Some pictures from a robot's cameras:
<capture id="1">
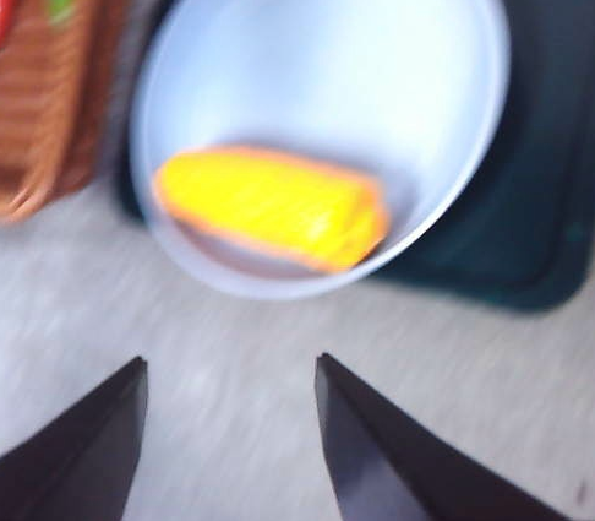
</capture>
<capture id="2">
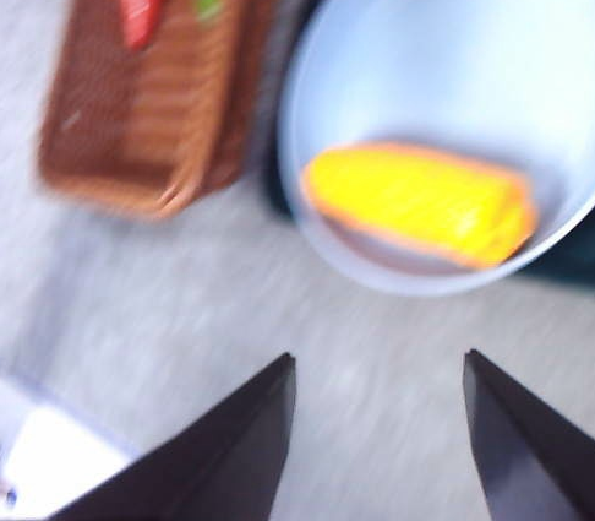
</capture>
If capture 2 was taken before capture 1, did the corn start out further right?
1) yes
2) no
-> 1) yes
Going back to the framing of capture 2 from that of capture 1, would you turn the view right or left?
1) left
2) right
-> 1) left
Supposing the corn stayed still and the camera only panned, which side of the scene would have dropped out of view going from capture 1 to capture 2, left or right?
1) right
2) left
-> 1) right
